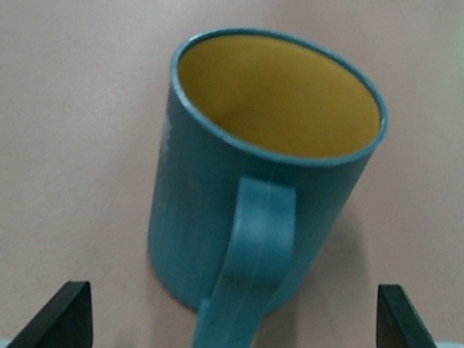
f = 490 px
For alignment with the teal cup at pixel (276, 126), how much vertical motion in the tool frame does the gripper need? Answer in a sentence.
Shift 50 millimeters up to line up.

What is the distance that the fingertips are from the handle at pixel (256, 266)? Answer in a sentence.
It's 38 millimeters.

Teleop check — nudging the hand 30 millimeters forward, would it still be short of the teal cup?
Yes.

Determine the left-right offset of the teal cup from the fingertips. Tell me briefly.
Just about 14 millimeters right.

